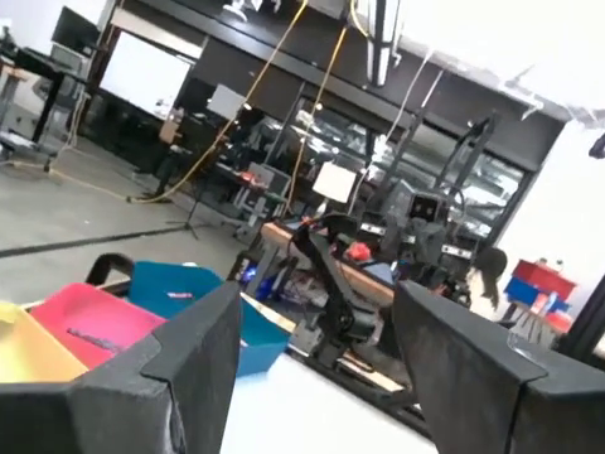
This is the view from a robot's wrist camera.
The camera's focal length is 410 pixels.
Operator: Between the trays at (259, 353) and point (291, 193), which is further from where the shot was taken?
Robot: Point (291, 193).
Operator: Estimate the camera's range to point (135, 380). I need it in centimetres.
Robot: 6 cm.
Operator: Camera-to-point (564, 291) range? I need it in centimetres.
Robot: 461 cm.
